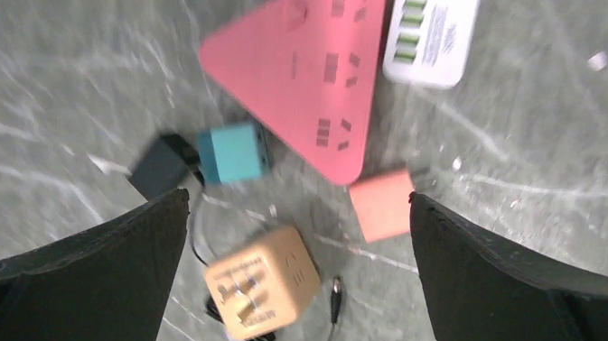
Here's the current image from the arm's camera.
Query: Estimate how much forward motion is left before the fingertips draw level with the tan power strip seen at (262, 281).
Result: 15 mm.
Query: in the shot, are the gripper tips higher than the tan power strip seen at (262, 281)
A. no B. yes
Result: B.
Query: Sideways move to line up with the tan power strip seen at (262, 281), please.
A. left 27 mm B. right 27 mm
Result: A.
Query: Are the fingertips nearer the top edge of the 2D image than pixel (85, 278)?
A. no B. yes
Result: B.
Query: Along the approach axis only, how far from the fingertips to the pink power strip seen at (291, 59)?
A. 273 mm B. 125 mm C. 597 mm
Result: B.
